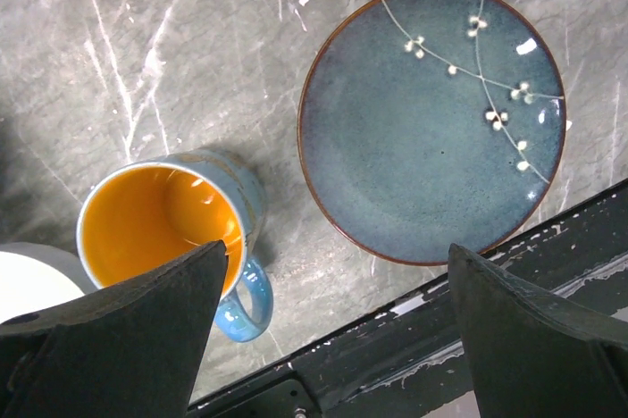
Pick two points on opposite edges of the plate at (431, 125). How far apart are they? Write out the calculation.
Real size ≈ 21.1 cm
Opposite edges: (297, 127), (564, 127)
Apparent size = 564 − 297 = 267 px
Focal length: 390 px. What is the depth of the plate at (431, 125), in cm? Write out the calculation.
Depth = focal length × real size / apparent size = 390 × 21.1 / 267 = 30.8 cm
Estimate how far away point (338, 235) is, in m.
0.330
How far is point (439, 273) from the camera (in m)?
0.350
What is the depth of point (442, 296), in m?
0.354
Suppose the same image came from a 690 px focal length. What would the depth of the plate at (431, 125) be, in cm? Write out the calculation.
Depth = focal length × real size / apparent size = 690 × 21.1 / 267 = 54.5 cm
